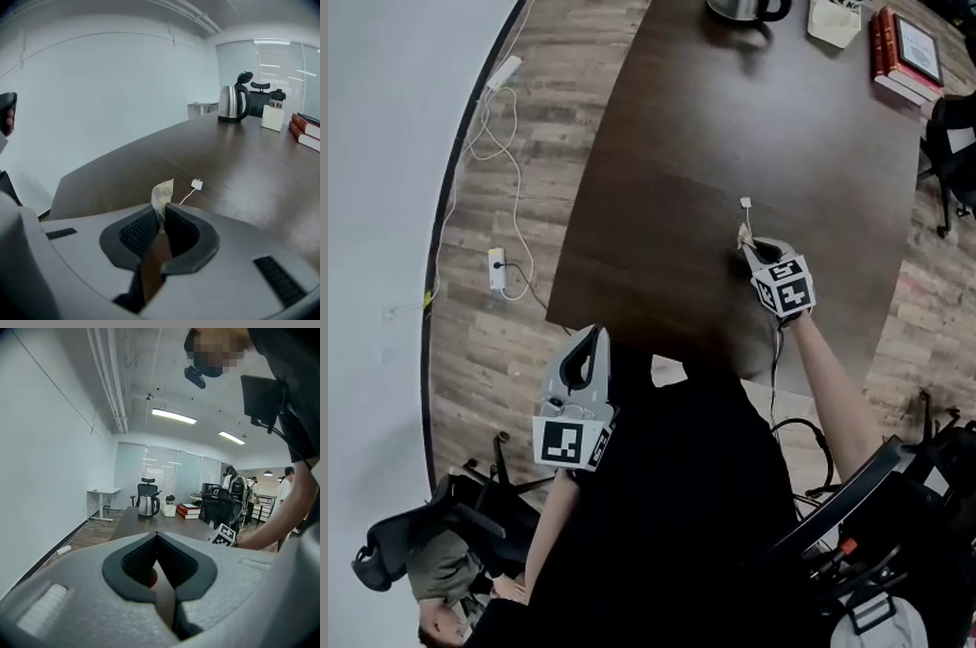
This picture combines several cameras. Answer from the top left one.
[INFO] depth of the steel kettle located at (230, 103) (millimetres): 414
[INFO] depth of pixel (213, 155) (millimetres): 256
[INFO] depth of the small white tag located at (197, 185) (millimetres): 189
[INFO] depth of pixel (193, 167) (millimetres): 238
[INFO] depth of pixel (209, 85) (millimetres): 2021
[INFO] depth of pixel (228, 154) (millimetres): 245
